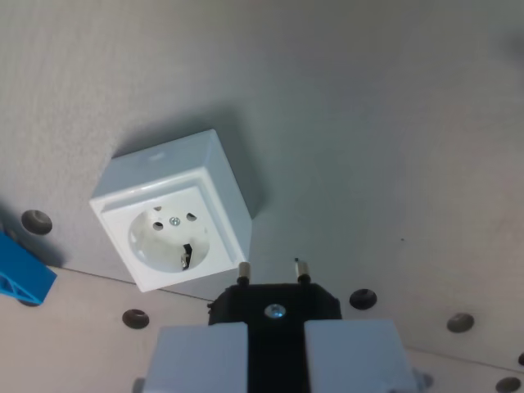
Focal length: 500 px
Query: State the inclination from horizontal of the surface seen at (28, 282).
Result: 88°.
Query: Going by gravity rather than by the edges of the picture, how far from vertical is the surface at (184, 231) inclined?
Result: 85°.
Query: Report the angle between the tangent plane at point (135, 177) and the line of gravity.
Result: 2°.
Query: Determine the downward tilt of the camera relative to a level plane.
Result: 61°.
